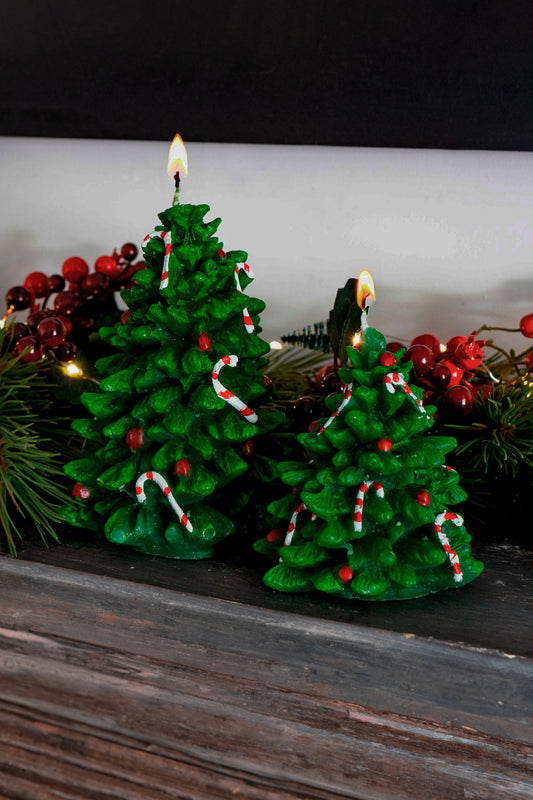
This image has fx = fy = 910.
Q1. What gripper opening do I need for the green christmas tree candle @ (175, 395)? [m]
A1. 0.079 m.

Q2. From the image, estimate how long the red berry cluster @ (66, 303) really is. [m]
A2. 0.082 m.

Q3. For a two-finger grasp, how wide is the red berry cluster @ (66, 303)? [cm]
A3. 4.0 cm.

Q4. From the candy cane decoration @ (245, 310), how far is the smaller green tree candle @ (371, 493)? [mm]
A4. 95 mm.

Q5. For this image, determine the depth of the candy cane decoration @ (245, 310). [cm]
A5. 38.2 cm.

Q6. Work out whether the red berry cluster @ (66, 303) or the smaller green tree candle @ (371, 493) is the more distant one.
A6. The red berry cluster.

